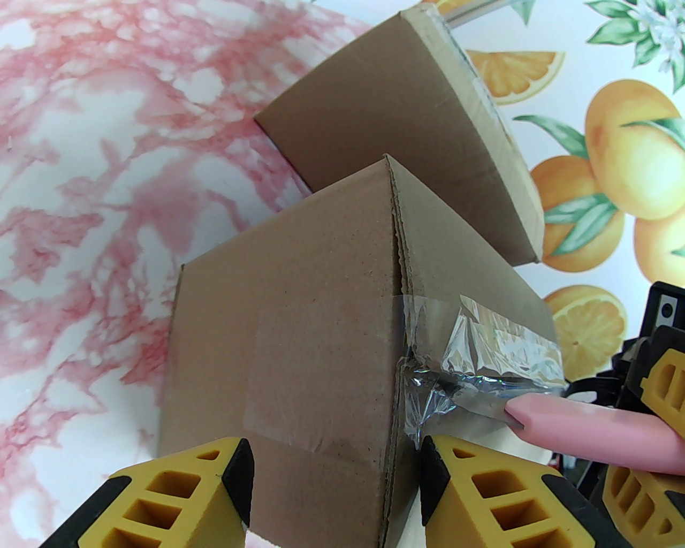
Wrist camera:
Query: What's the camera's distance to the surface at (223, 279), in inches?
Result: 6.8 inches.
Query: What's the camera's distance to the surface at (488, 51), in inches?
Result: 24.6 inches.
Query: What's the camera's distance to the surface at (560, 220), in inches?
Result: 26.7 inches.
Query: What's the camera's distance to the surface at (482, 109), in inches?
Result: 9.3 inches.
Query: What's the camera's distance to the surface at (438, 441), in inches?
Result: 3.3 inches.
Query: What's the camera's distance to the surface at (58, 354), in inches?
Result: 5.9 inches.
